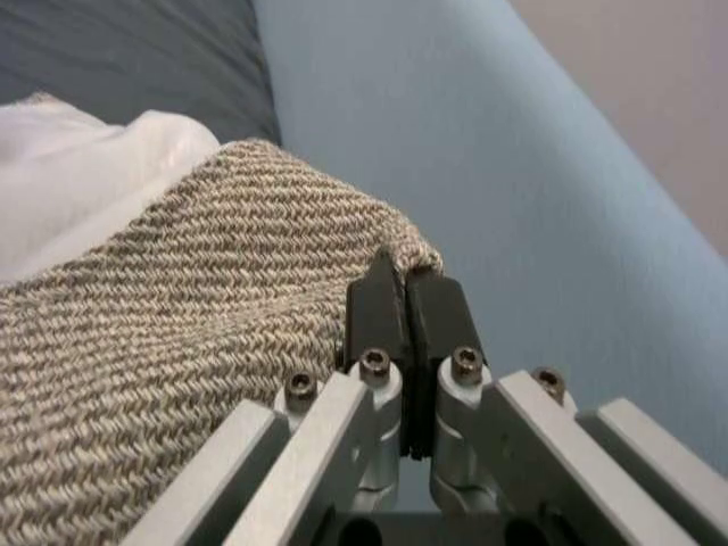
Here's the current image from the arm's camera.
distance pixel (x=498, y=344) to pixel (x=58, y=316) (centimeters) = 30
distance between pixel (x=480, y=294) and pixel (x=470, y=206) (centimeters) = 7
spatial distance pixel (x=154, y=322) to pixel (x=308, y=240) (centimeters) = 6
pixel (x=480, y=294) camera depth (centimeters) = 35
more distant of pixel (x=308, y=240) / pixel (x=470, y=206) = pixel (x=470, y=206)
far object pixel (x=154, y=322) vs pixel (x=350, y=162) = pixel (x=350, y=162)
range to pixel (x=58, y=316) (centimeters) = 13
